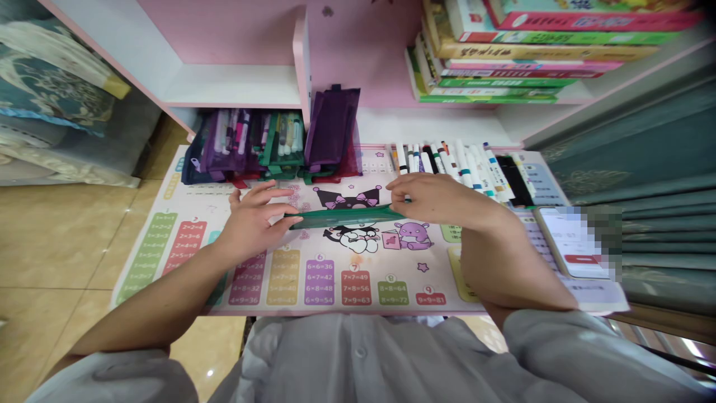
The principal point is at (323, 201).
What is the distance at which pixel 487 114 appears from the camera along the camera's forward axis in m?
0.445

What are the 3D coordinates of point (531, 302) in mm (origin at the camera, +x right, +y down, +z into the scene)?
(236, 153, 197)

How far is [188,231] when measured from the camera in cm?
31.1

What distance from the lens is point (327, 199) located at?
34.2 cm

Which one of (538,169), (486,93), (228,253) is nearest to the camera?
(228,253)

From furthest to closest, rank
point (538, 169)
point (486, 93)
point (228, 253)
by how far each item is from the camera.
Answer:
point (538, 169), point (486, 93), point (228, 253)

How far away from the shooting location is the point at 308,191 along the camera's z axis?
349mm

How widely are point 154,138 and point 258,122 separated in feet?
4.248

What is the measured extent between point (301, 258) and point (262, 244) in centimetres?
11.2

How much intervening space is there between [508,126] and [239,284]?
29.21 inches

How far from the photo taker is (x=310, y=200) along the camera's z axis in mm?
340

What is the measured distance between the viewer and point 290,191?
27.1cm

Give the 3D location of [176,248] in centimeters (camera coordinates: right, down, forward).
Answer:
(-25.3, 10.8, 29.8)

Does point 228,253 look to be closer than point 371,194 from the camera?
Yes

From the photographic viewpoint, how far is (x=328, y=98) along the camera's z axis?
37.4 cm

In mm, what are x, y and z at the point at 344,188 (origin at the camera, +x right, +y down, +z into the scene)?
(42, -33, 352)

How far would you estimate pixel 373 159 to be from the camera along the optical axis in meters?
0.382

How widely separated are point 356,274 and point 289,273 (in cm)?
11.1

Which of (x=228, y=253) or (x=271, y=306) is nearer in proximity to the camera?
(x=228, y=253)

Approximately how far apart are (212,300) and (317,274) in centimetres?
16.9

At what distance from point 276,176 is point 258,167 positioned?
0.042 m

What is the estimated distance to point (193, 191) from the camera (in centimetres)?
34.3

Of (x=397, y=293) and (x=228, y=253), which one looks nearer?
(x=228, y=253)
